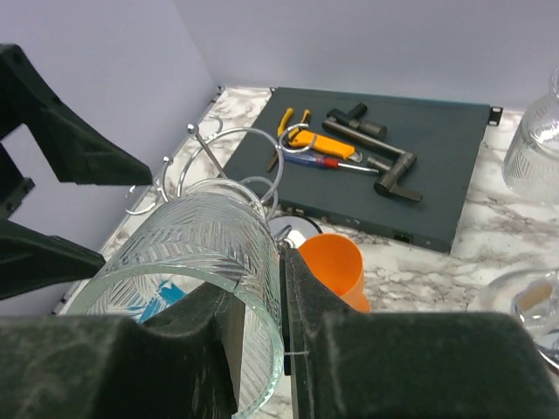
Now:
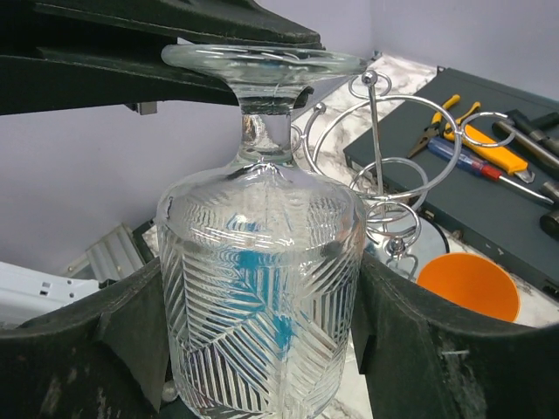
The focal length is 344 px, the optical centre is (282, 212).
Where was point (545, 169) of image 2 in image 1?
[367, 147]
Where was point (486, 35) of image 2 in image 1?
[295, 55]
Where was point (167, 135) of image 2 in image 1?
[39, 223]
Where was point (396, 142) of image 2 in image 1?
[253, 161]
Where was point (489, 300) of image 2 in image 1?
[350, 263]
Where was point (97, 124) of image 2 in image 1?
out of view
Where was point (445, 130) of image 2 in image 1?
[289, 139]
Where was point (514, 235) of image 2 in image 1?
[361, 205]
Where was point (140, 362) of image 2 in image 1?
on the gripper
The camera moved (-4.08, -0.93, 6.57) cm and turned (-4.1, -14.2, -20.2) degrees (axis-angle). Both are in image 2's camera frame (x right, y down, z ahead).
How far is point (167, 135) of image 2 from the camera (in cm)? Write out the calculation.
Same point in image 1: (39, 223)
Lens distortion: small
Corrected for the turn = (39, 223) rotated by (4.1, 14.2, 20.2) degrees = (160, 138)
Parallax in x = 160 - 167 = -7 px, too small to triangulate
Depth by eye ~ 67.9 cm
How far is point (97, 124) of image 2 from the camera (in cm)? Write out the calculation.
Same point in image 1: out of view, so can't triangulate
Depth by eye ~ 59.1 cm
